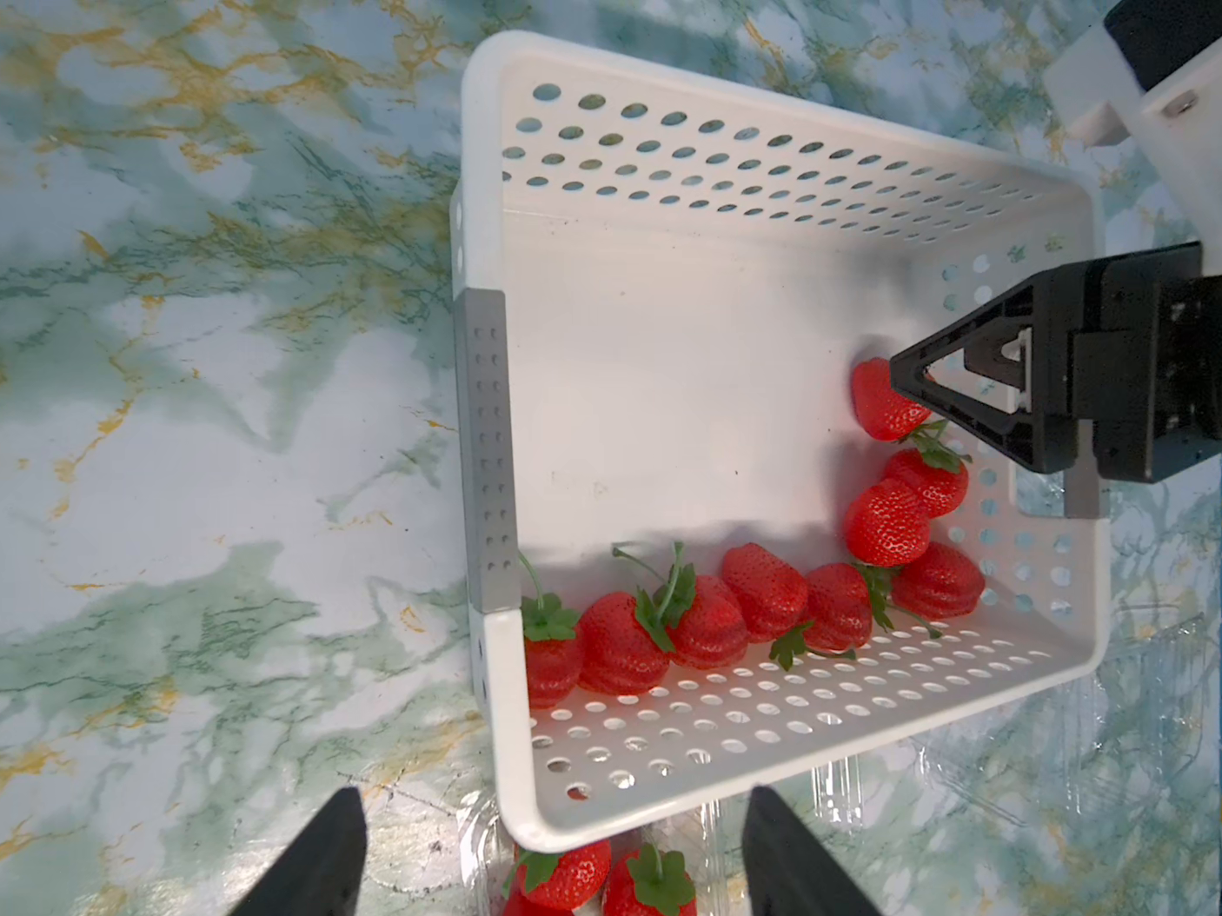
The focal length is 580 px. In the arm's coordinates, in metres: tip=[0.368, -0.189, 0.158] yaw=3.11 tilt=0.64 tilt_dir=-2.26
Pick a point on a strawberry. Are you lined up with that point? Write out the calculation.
Strawberry: at (651, 887)
Going straight down, the gripper lands at: (387, 639)
Gap right in the image ~ 0.102 m
Gap up in the image ~ -0.100 m
Image right, in the arm's axes = (cos(yaw), sin(yaw)) = (cos(3.11), sin(3.11)) = (-1.000, 0.032)
Image up, in the arm's axes = (-sin(yaw), cos(yaw)) = (-0.032, -1.000)
Move = gap right * image right + gap up * image up = 0.102 * (-1.000, 0.032) + (-0.100) * (-0.032, -1.000) = (-0.099, 0.103) m
New position = tip + move = (0.368, -0.189) + (-0.099, 0.103) = (0.269, -0.086) m
Distance to move = sqrt((-0.099)**2 + 0.103**2) = 0.143 m
Lined up (within 0.02 m)? 0.143 >= 0.02, so no
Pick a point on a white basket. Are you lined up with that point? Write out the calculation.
White basket: at (634, 305)
Going straight down, the gripper lands at: (387, 639)
Gap right in the image ~ 0.107 m
Gap up in the image ~ 0.132 m
Image right, in the arm's axes = (cos(yaw), sin(yaw)) = (cos(3.11), sin(3.11)) = (-1.000, 0.032)
Image up, in the arm's axes = (-sin(yaw), cos(yaw)) = (-0.032, -1.000)
Move = gap right * image right + gap up * image up = 0.107 * (-1.000, 0.032) + 0.132 * (-0.032, -1.000) = (-0.111, -0.129) m
New position = tip + move = (0.368, -0.189) + (-0.111, -0.129) = (0.257, -0.318) m
Distance to move = sqrt((-0.111)**2 + (-0.129)**2) = 0.170 m
Lined up (within 0.02 m)? 0.170 >= 0.02, so no
